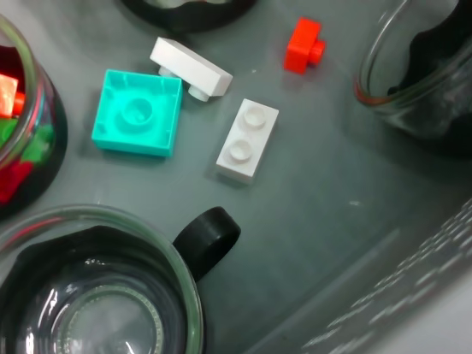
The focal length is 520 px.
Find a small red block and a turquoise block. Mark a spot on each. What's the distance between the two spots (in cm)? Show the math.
Small red block: pixel (302, 44), depth ≈ 21.4 cm
Turquoise block: pixel (137, 114), depth ≈ 21.4 cm
Difference across the image ≈ 7.3 cm
Depth difference = 21.4 − 21.4 = 0.0 cm
Straight-line distance = √(difference across the image² + depth difference²) = √(7.3² + 0.0²) = 7.3 cm
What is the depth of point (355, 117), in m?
0.219
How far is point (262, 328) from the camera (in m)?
0.195
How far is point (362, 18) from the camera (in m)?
0.233
